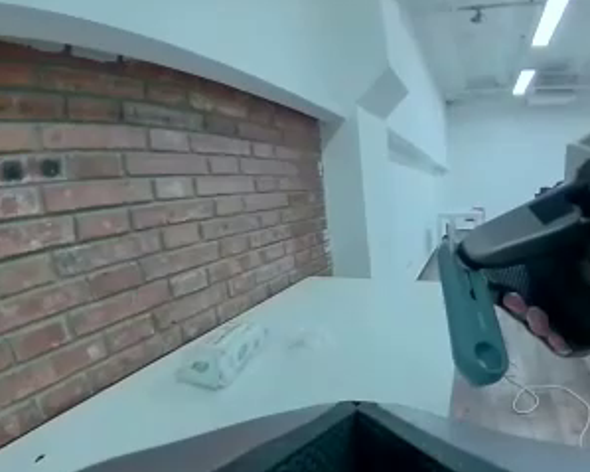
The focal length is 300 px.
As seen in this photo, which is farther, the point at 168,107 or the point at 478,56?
the point at 478,56

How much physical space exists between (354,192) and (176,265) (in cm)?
82.6

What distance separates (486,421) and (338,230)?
1169mm

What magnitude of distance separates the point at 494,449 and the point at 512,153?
18.276 ft

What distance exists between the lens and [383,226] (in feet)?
4.690

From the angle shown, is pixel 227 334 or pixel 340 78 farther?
pixel 340 78

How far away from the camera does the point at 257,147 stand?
3.217 ft

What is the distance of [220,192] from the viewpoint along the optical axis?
33.14 inches

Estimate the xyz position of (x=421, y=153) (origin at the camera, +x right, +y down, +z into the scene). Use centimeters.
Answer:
(121.2, -83.6, 271.0)

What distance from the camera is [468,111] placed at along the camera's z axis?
14.344 ft

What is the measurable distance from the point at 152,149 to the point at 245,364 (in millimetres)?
516

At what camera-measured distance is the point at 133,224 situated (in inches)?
24.74

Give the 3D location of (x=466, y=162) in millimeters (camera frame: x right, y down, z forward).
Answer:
(2876, -1306, 4505)

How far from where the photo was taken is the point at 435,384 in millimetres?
409

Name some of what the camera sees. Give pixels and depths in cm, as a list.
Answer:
- knife (470,320): 13.2 cm

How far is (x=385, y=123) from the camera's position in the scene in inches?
60.15

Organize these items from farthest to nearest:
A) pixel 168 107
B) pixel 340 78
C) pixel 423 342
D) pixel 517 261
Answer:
pixel 340 78 → pixel 168 107 → pixel 423 342 → pixel 517 261

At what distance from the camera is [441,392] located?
0.385 meters
